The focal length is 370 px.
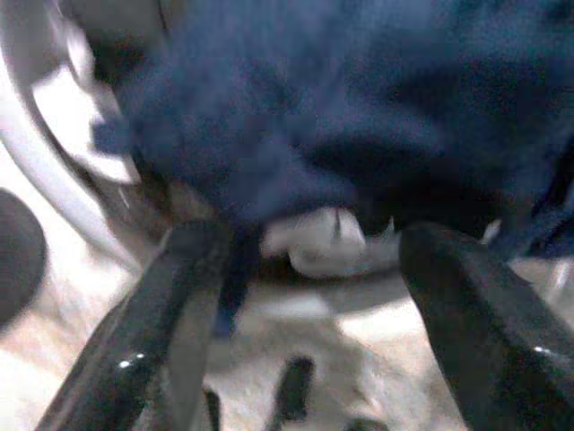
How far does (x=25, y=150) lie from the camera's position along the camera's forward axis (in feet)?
0.476

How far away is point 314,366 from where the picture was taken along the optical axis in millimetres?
724

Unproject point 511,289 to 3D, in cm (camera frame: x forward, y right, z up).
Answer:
(6.5, 3.9, -1.3)

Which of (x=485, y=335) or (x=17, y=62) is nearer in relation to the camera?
(x=485, y=335)

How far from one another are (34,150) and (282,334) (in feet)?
2.072

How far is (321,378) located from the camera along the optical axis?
0.725 metres

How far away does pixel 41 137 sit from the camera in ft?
0.471

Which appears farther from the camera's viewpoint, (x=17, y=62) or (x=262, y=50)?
(x=17, y=62)

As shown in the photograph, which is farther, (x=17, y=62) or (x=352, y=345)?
(x=352, y=345)

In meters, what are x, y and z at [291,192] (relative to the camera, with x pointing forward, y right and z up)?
(0.102, 0.000, 0.006)

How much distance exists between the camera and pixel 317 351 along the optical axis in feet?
2.396

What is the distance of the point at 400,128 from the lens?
9.2cm

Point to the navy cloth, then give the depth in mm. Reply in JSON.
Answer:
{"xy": [340, 117], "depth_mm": 92}

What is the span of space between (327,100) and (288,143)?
15mm

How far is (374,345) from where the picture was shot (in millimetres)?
772

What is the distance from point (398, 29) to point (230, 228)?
6.1 cm

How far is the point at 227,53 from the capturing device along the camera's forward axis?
0.304 ft

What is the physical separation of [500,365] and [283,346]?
0.691 meters
